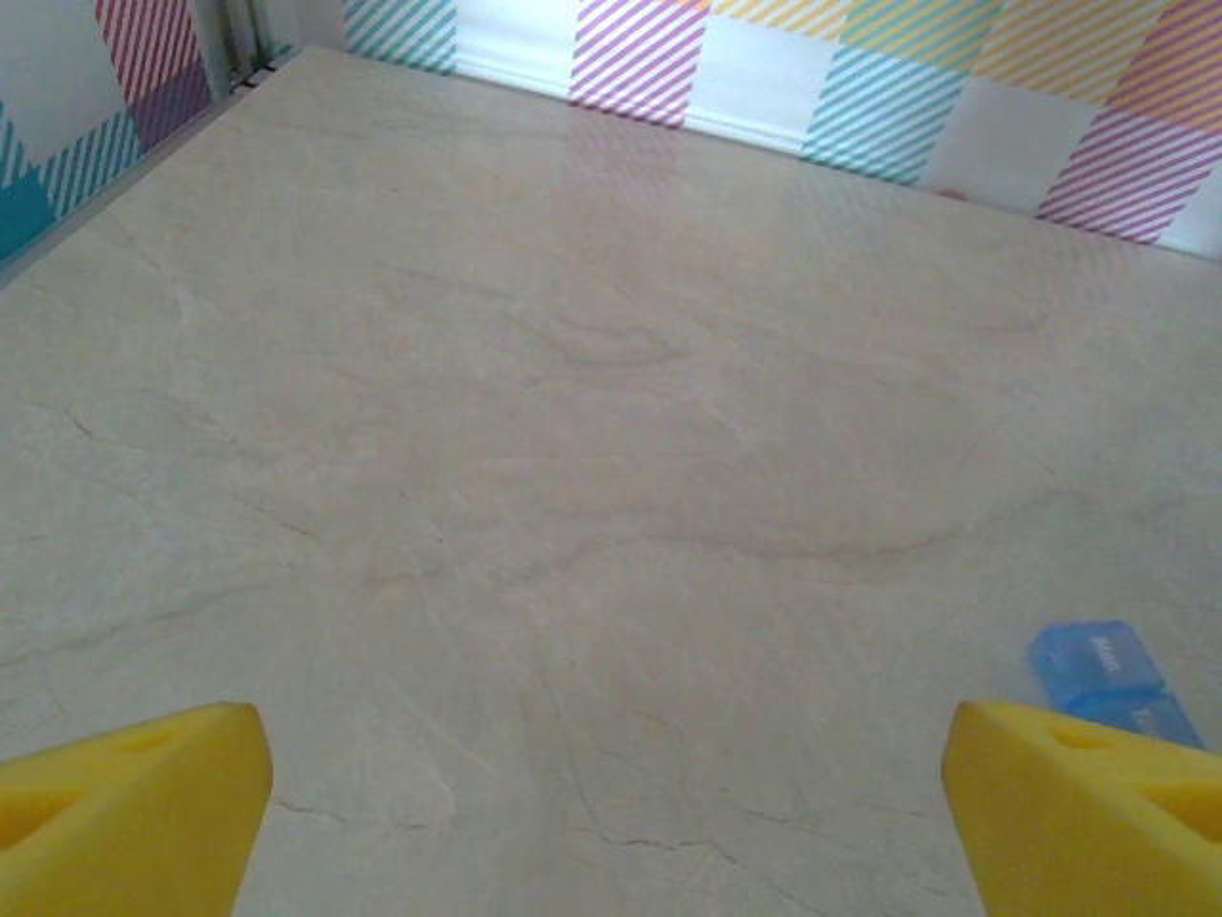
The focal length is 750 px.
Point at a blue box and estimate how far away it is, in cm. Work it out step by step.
Pixel: (1083, 660)
Opposite edges: (1089, 624), (1102, 695)
Span in the image = √((1102 − 1089)² + (695 − 624)²) = 72 px
Real span ≈ 2.8 cm
Distance from the camera = focal length × real span / span in the image = 750 × 2.8 / 72 = 29.2 cm
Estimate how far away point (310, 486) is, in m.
0.307
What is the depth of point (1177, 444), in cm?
39.8
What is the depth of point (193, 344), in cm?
34.8
